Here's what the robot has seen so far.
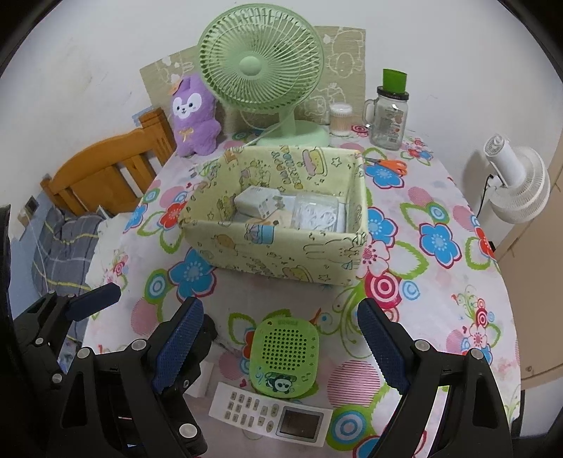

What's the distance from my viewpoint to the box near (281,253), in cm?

22

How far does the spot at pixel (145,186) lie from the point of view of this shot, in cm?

69

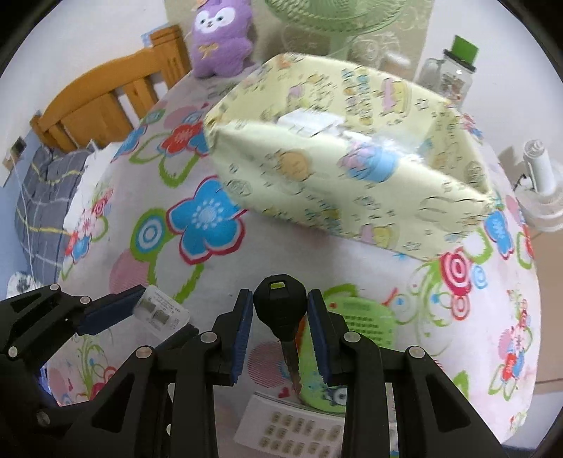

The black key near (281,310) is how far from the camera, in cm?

12

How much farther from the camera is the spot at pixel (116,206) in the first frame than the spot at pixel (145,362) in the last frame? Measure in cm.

70

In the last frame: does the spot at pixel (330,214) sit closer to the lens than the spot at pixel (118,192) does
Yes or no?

Yes

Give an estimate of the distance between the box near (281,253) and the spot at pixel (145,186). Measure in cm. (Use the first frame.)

73

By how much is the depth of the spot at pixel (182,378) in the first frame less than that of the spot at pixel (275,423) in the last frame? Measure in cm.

3

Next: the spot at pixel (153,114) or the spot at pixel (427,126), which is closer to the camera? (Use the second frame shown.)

spot at pixel (427,126)

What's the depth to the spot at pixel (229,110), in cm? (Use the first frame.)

51

